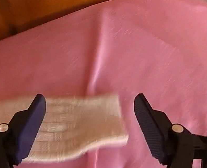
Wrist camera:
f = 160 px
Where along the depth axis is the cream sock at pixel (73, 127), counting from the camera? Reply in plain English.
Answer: It's about 225 mm away.
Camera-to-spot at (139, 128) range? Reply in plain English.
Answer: 233 mm.
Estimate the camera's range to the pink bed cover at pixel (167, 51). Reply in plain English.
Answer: It's roughly 321 mm from the lens.
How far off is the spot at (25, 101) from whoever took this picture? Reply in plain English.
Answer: I'd say 239 mm.
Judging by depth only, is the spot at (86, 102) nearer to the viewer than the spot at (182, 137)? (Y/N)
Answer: N
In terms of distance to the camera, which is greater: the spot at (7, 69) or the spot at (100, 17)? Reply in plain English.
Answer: The spot at (100, 17) is the farther one.
